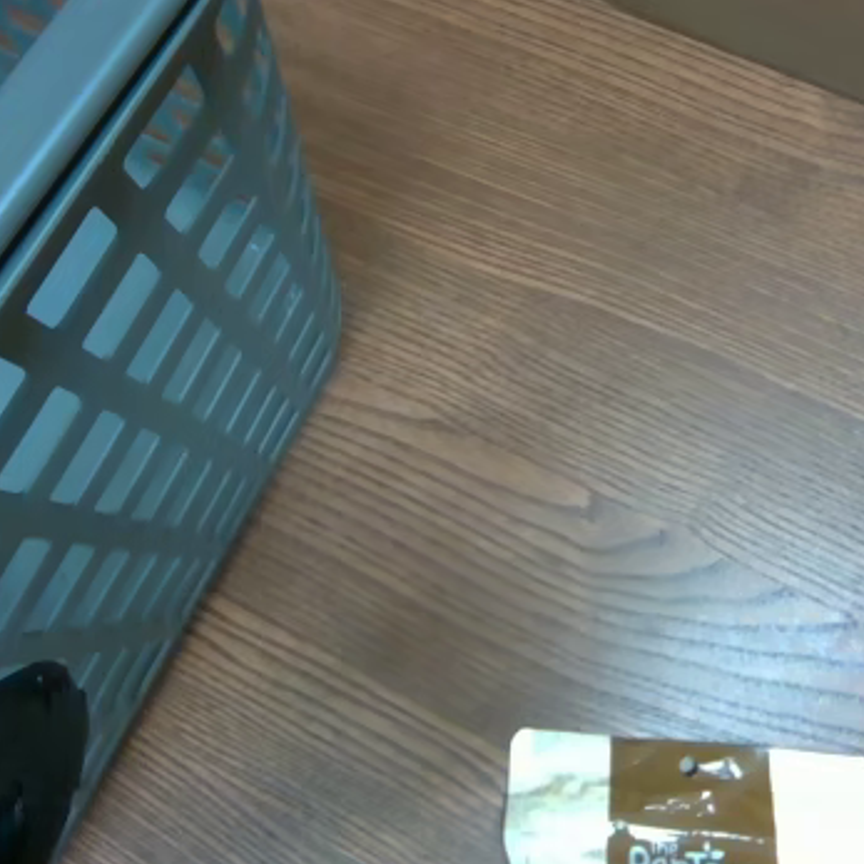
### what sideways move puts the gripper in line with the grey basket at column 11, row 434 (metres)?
left: 0.10 m

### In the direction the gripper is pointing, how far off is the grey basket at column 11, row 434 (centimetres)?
around 8 cm

